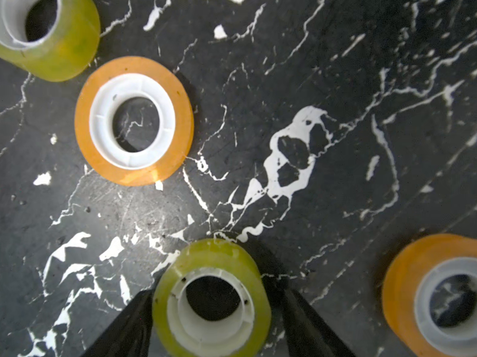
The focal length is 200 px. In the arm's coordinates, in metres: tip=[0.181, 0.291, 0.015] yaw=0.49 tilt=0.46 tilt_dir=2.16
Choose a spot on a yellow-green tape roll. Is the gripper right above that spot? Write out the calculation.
Yellow-green tape roll: pixel (197, 340)
Where the gripper would land: (219, 296)
Offset right in the image ≈ -0.009 m
Offset up in the image ≈ -0.011 m
Image right, in the arm's axes = (cos(yaw), sin(yaw)) = (cos(0.49), sin(0.49)) = (0.882, 0.471)
Image up, in the arm's axes = (-sin(yaw), cos(yaw)) = (-0.471, 0.882)
Move = offset right × image right + offset up × image up = -0.009 × (0.882, 0.471) + (-0.011) × (-0.471, 0.882) = (-0.003, -0.014) m
Target = tip + move = (0.181, 0.291) + (-0.003, -0.014) = (0.178, 0.277) m
Distance to move = √((-0.003)² + (-0.014)²) = 0.014 m
Lined up (within 0.02 m)? 0.014 < 0.02, so yes
